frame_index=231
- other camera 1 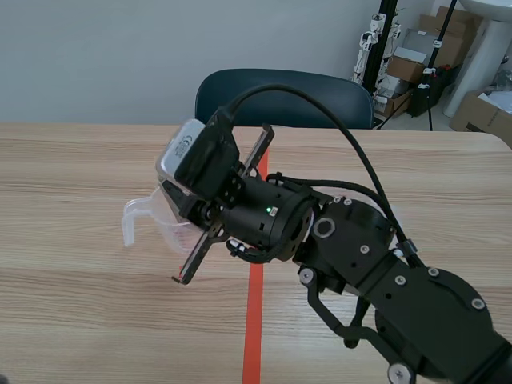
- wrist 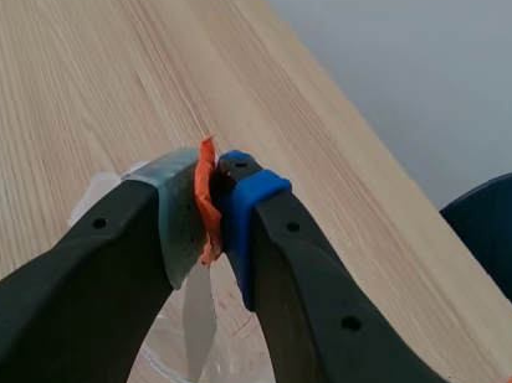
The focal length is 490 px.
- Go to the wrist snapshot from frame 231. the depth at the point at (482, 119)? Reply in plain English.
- It's 99.8 cm away.
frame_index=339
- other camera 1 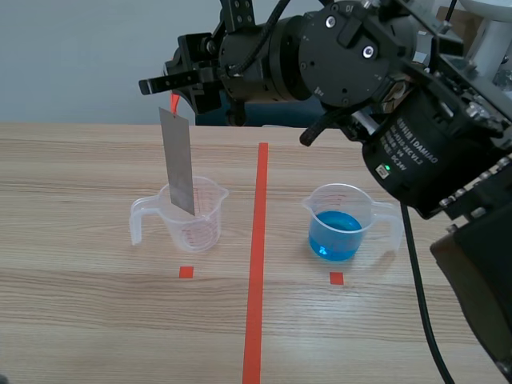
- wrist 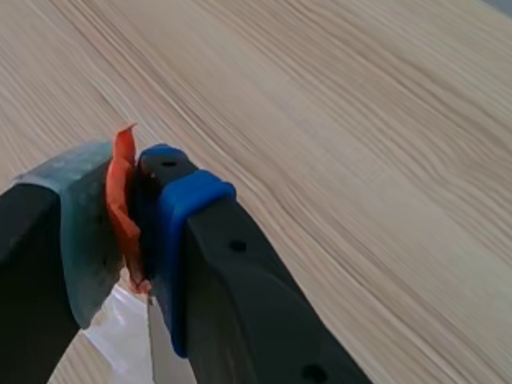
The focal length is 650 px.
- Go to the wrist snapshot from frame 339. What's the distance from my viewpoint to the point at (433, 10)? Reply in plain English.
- I'd estimate 48.5 cm.
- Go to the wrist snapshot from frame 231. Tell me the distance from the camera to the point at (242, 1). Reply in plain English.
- Looks like 62.9 cm.
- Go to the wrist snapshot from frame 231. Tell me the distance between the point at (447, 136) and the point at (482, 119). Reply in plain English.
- About 8.0 cm apart.
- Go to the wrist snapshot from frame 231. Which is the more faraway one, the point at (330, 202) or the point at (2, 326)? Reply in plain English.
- the point at (330, 202)
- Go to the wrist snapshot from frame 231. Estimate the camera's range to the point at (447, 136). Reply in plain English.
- Around 104.6 cm.
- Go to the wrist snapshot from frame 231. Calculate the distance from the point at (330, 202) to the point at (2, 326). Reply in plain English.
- Looks like 38.7 cm.
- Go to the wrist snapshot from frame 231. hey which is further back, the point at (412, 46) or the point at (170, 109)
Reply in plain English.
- It's the point at (412, 46).
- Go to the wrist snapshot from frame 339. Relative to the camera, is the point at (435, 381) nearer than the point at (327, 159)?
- yes
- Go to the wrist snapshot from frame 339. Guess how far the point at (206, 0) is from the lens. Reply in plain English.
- Looks like 51.3 cm.
